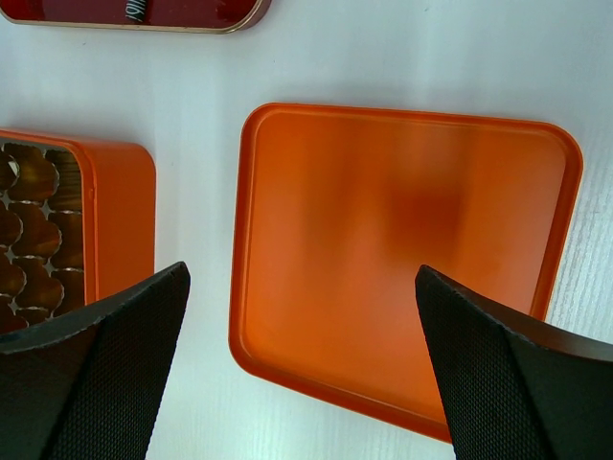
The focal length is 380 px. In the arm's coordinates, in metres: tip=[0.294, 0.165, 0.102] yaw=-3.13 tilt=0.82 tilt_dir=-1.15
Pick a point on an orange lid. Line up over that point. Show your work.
Orange lid: pixel (356, 196)
Going straight down, the gripper lands at: (359, 240)
Gap right in the image ~ -0.002 m
Gap up in the image ~ 0.027 m
Image right, in the arm's axes = (cos(yaw), sin(yaw)) = (cos(-3.13), sin(-3.13)) = (-1.000, -0.012)
Image up, in the arm's axes = (-sin(yaw), cos(yaw)) = (0.012, -1.000)
Move = gap right * image right + gap up * image up = -0.002 * (-1.000, -0.012) + 0.027 * (0.012, -1.000) = (0.002, -0.027) m
Goal = tip + move = (0.294, 0.165) + (0.002, -0.027) = (0.296, 0.138) m
Length of the move = sqrt(0.002**2 + (-0.027)**2) = 0.027 m
Already lined up (within 0.02 m)? 0.027 >= 0.02, so no
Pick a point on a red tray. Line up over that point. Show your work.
Red tray: pixel (209, 16)
Going straight down, the gripper lands at: (359, 240)
Gap right in the image ~ -0.099 m
Gap up in the image ~ 0.140 m
Image right, in the arm's axes = (cos(yaw), sin(yaw)) = (cos(-3.13), sin(-3.13)) = (-1.000, -0.012)
Image up, in the arm's axes = (-sin(yaw), cos(yaw)) = (0.012, -1.000)
Move = gap right * image right + gap up * image up = -0.099 * (-1.000, -0.012) + 0.140 * (0.012, -1.000) = (0.101, -0.139) m
Goal = tip + move = (0.294, 0.165) + (0.101, -0.139) = (0.395, 0.026) m
Length of the move = sqrt(0.101**2 + (-0.139)**2) = 0.172 m
Already lined up (within 0.02 m)? 0.172 >= 0.02, so no
